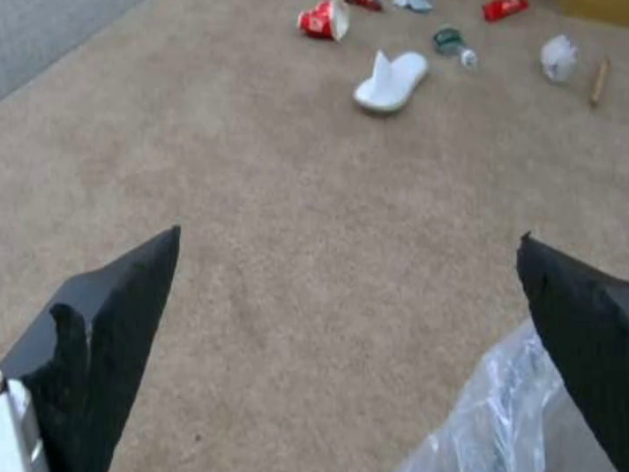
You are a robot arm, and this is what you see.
| real distance point [3, 41] to point [190, 470] | 40.9 in |
| less depth (point [190, 470] vs point [3, 41]) | Point [190, 470] |
| point [171, 29] distance from point [290, 284] | 30.5 in |
| distance camera to point [290, 284] | 24.1 in |
| point [171, 29] range from camera | 44.8 in |
| point [133, 33] observed depth | 43.9 in |
| point [472, 228] distance from point [433, 287] | 5.4 in |
